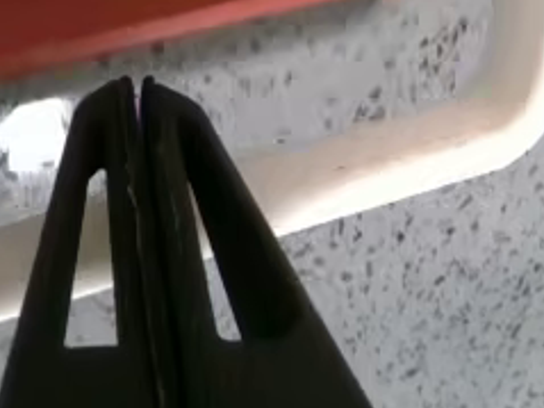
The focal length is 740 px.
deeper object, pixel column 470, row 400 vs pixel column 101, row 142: Pixel column 470, row 400.
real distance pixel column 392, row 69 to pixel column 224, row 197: 9.3 cm.
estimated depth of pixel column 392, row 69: 17.9 cm.
